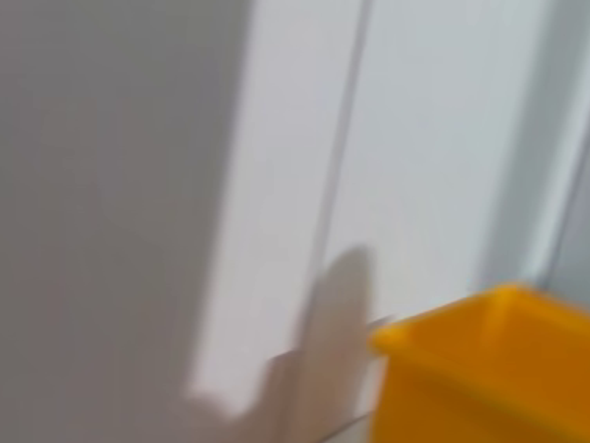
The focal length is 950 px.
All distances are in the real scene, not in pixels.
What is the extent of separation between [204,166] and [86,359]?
0.316 ft

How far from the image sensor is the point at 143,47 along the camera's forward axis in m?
0.373

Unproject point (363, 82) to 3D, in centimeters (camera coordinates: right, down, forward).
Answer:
(3.6, -7.3, 50.4)

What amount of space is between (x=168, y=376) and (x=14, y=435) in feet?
0.277

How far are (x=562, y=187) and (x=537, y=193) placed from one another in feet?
0.165

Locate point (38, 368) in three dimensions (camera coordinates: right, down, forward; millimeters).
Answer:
(-99, 57, 376)

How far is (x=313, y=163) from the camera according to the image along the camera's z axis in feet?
1.601

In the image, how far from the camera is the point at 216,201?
43.5 centimetres

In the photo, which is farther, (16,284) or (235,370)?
(235,370)

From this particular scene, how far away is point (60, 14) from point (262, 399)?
25.2cm

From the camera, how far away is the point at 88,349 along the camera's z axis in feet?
1.296

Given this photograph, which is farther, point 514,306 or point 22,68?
point 514,306

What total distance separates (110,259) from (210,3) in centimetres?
11.1

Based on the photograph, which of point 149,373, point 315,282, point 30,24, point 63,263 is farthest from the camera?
point 315,282

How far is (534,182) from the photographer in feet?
2.426

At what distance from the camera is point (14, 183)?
34.2cm

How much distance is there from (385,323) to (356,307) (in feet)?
0.144

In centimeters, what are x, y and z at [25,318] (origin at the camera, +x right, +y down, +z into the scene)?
(-10.0, 3.7, 36.4)

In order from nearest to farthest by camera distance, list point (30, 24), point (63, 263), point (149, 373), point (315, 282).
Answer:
point (30, 24)
point (63, 263)
point (149, 373)
point (315, 282)

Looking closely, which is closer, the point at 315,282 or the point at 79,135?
the point at 79,135

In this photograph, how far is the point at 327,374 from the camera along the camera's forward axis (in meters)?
0.564

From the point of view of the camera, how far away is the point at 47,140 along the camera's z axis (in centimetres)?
34.8

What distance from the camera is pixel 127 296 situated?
15.96 inches
